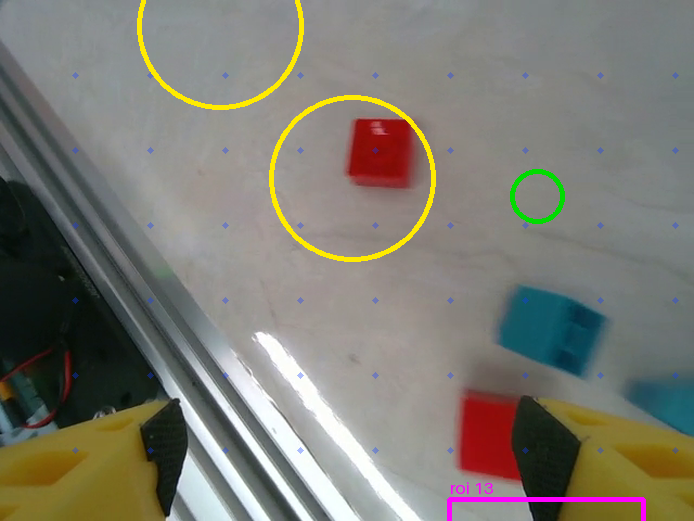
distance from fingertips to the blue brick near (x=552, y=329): 128 mm
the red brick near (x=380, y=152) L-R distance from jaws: 18 mm right
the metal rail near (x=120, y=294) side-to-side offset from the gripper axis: 148 mm left
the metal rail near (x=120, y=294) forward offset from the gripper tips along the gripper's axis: 172 mm
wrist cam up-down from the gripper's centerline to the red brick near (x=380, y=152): 25 mm up
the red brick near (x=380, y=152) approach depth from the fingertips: 157 mm
